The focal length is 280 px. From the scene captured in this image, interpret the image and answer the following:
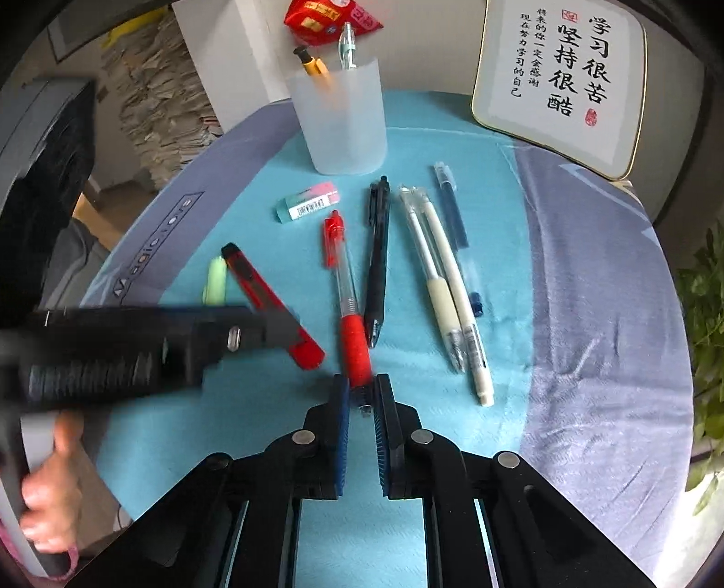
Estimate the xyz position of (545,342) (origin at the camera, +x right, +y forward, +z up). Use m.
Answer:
(0.094, 0.122, -0.024)

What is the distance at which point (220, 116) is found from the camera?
2.174ft

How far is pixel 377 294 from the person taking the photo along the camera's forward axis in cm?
14.7

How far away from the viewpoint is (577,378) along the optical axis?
10.7cm

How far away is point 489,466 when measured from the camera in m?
0.06

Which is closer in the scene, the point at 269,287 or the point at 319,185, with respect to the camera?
the point at 269,287

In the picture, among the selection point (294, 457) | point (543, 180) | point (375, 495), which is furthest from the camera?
point (543, 180)

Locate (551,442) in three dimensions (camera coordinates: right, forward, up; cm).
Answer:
(8.6, 9.4, -6.6)

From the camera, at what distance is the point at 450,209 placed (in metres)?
0.18

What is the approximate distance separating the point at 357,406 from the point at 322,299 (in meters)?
0.06

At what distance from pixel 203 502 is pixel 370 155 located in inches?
9.39

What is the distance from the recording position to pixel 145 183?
1448 millimetres

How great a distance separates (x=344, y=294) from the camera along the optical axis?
152mm

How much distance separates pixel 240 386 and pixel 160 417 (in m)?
0.07

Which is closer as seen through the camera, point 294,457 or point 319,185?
point 294,457

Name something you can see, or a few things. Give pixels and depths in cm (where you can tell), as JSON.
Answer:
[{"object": "frosted plastic cup", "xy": [344, 120], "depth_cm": 18.3}, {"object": "framed calligraphy board", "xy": [560, 74]}, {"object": "red printed packet", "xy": [326, 15]}]

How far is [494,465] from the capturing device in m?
0.06

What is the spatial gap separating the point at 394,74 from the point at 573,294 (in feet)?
2.03
